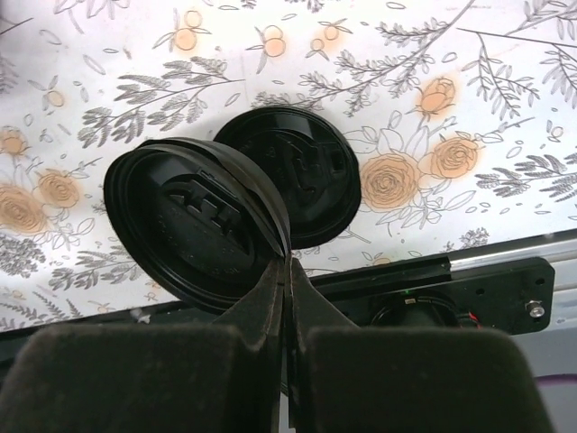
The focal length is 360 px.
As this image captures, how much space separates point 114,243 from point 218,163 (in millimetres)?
165

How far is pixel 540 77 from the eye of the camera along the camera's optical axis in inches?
7.30

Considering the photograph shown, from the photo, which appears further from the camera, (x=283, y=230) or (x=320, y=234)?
(x=320, y=234)

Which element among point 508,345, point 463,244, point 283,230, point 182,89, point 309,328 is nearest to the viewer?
point 508,345

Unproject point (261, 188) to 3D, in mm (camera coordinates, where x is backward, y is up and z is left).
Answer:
(-146, 13, 11)

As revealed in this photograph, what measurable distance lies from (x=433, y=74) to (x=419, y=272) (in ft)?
0.458

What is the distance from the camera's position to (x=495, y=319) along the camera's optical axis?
10.80 inches

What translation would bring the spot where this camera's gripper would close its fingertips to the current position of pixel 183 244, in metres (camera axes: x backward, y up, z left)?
(-0.026, 0.007, 0.051)

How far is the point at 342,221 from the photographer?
0.217 metres

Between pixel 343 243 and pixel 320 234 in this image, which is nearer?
pixel 320 234

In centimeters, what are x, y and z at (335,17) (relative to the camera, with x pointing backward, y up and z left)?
(-17.7, 10.2, -2.4)

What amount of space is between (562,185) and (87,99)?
0.292 m

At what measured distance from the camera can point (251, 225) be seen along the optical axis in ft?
0.506

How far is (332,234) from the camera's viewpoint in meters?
0.220

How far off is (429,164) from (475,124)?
0.033m

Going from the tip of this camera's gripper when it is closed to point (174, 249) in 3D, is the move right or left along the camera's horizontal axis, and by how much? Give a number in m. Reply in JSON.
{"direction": "left", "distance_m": 0.056}

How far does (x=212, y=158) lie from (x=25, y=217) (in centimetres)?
20.1

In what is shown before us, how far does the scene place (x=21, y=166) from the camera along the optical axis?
234 mm

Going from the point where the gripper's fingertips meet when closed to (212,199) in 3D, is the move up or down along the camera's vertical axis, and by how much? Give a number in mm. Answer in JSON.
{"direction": "up", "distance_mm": 28}

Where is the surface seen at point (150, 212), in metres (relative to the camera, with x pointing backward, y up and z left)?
(-0.172, 0.004, 0.067)

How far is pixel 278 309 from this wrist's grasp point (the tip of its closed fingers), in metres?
0.059

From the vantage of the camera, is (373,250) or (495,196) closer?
(495,196)

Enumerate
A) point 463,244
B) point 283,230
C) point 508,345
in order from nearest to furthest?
point 508,345 → point 283,230 → point 463,244

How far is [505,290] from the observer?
10.17 inches

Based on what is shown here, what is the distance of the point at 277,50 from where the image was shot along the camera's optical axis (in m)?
0.187

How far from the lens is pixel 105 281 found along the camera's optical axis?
0.286 m

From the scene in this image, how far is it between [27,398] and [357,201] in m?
0.193
